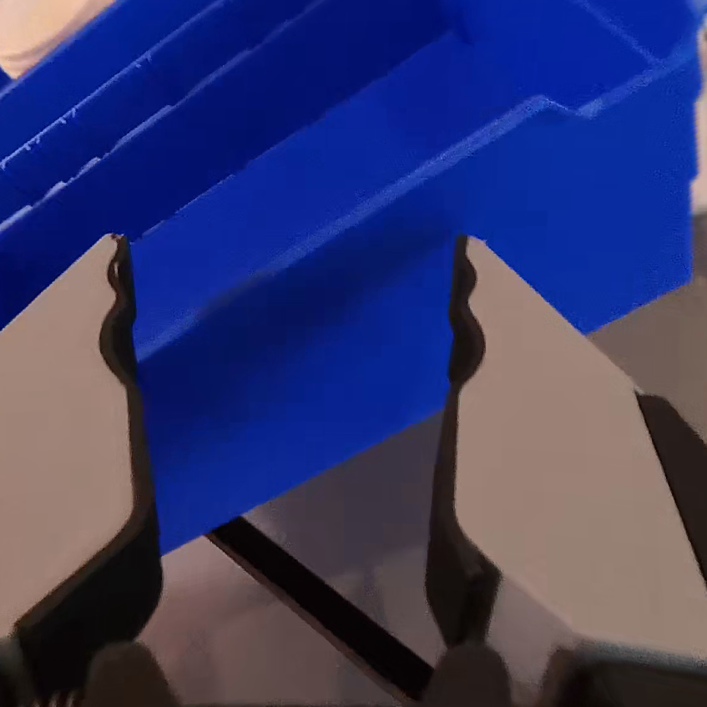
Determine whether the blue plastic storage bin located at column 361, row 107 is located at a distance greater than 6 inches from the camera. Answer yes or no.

Yes.

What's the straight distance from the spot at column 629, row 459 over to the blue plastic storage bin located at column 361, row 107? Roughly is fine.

11 inches.

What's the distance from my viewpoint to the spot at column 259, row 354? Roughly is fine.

7 inches.

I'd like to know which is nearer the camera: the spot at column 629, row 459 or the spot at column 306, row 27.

The spot at column 629, row 459.

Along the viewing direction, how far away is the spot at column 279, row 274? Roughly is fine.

6 inches.

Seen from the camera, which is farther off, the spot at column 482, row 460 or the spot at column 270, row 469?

The spot at column 270, row 469.

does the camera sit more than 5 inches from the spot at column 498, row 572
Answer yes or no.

No.

